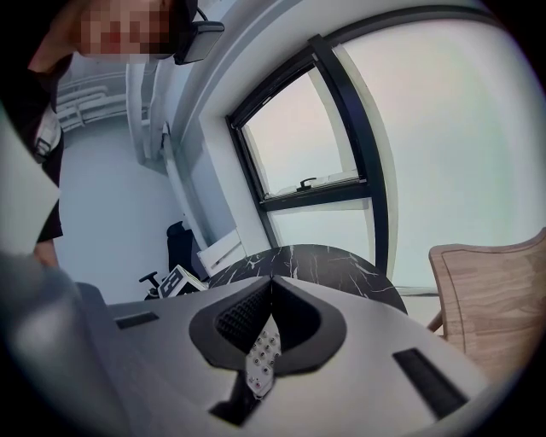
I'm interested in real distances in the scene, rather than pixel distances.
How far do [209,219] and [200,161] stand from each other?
66.3 cm

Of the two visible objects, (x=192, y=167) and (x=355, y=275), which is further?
(x=192, y=167)

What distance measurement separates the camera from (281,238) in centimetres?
124.1

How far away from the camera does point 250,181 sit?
1.091 metres

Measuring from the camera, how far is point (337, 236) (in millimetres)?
858

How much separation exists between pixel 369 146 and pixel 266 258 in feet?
2.421

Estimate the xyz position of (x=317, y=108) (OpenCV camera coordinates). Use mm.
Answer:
(261, -636, 610)

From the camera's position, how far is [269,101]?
0.696 m

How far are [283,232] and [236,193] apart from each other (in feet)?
1.796

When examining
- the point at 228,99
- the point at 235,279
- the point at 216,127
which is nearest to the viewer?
the point at 235,279

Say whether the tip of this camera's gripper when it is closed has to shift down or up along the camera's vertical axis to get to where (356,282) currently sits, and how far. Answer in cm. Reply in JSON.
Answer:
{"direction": "down", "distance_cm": 14.0}

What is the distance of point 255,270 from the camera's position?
56.5cm

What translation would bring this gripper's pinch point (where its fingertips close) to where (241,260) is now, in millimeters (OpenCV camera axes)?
(-178, 197, 593)

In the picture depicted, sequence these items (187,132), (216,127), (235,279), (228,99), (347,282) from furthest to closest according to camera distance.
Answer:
1. (187,132)
2. (216,127)
3. (228,99)
4. (235,279)
5. (347,282)

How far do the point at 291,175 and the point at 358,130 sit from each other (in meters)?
0.537

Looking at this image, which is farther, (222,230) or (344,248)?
(222,230)

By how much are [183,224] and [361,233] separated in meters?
1.763

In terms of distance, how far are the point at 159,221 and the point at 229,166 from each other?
4.022 ft

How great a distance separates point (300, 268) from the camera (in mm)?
477

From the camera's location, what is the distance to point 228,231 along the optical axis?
1147mm

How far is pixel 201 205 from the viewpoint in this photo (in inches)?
56.05

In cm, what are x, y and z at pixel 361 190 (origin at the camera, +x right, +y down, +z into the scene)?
(46.8, -13.8, 60.7)

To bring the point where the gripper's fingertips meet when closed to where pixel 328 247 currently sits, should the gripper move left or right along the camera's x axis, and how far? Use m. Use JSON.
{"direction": "right", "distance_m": 0.253}

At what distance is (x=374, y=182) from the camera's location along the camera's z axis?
20.36 inches

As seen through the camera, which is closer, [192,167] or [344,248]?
[344,248]

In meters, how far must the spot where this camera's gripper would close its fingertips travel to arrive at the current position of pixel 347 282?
0.352

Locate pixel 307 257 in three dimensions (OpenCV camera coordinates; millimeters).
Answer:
(145, 174, 529)
